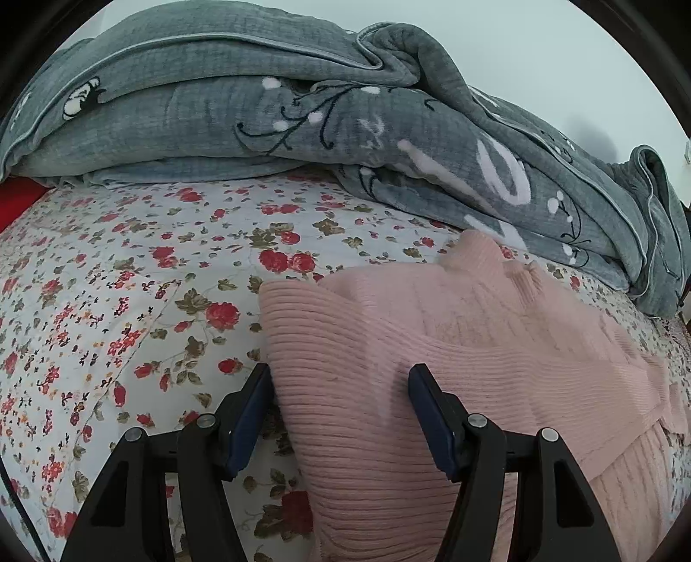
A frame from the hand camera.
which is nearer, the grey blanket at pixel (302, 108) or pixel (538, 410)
Closer: pixel (538, 410)
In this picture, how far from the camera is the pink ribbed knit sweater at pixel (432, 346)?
About 13.8 cm.
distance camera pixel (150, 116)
That's 17.5 cm.
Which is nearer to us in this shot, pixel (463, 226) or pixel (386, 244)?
That would be pixel (386, 244).
